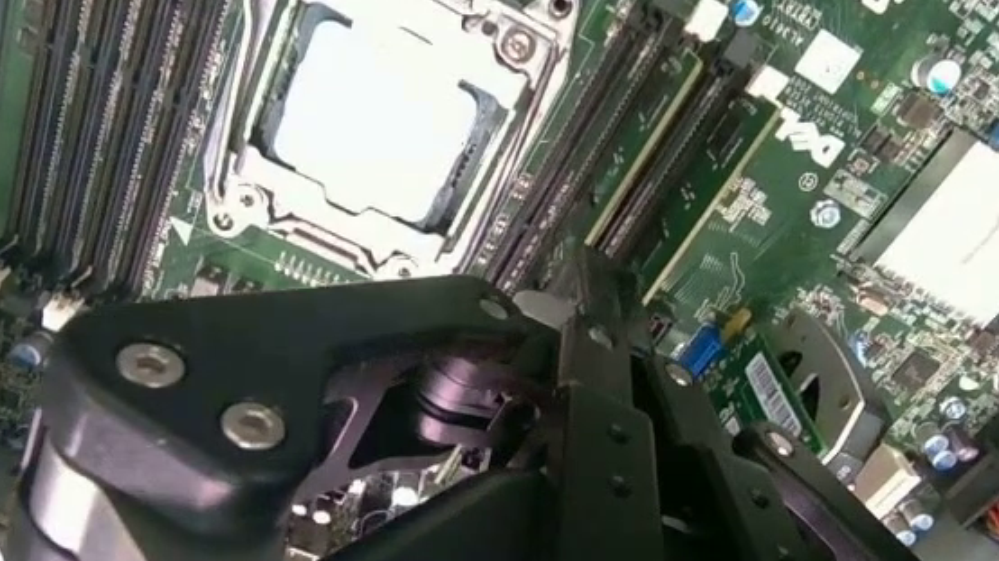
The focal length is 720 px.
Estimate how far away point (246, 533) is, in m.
0.070
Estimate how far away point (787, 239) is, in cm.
20.6
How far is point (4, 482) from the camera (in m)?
0.229
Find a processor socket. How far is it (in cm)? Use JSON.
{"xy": [390, 96], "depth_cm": 17.7}
